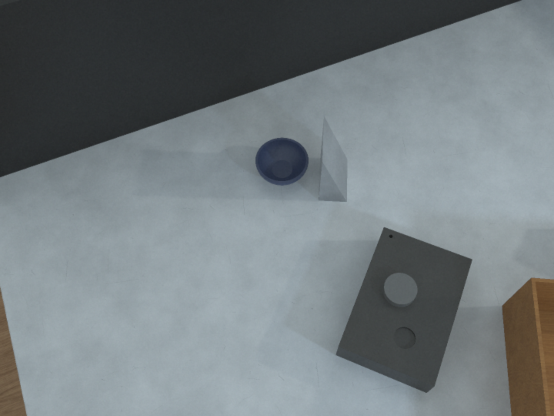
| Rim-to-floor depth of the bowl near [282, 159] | 2.8 cm |
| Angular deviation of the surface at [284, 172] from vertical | 90° |
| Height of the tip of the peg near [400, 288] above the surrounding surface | 1.2 cm |
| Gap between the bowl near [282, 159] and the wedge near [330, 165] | 1.9 cm |
